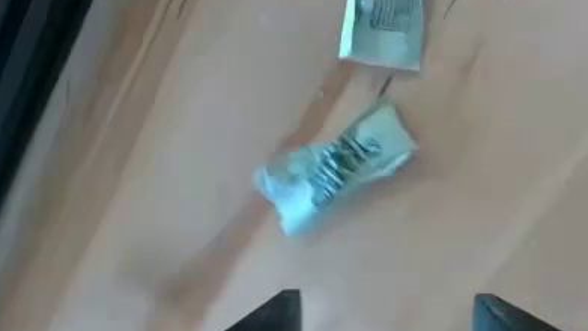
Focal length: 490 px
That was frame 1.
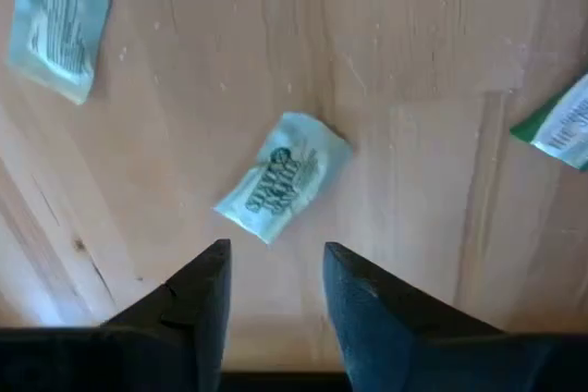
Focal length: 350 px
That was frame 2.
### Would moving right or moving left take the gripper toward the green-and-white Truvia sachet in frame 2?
left

